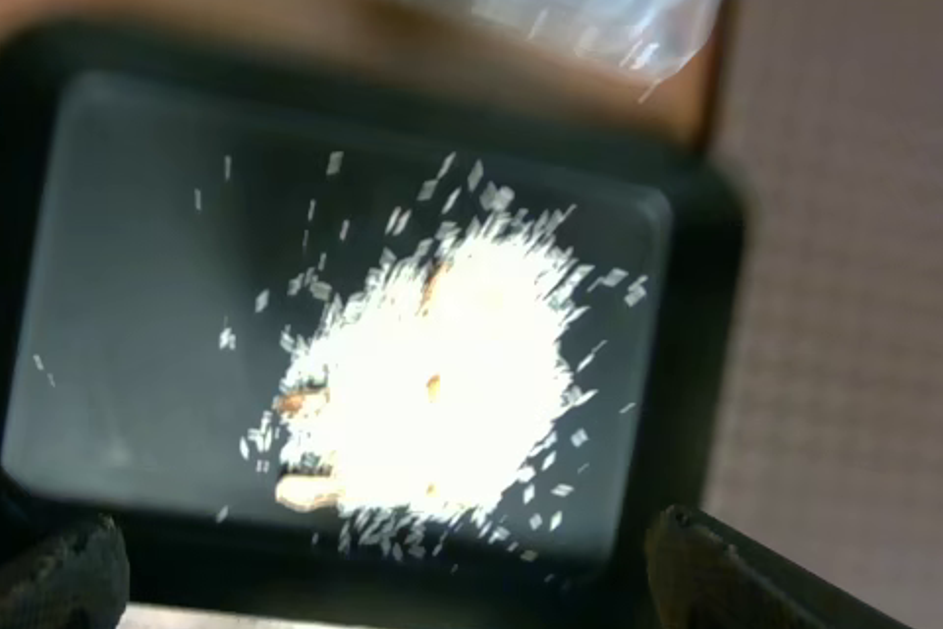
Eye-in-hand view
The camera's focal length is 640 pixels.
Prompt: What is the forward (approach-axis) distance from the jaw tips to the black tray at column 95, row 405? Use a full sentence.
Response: Along the tool axis, the black tray at column 95, row 405 sits beyond the tool tip by 13.0 cm.

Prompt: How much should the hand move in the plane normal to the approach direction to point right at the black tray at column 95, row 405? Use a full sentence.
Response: In gripper coordinates, pointing the fingers straight at the black tray at column 95, row 405 calls for a shift of 10.8 cm to the left and 6.4 cm down.

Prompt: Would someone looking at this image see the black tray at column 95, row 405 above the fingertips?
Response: Yes.

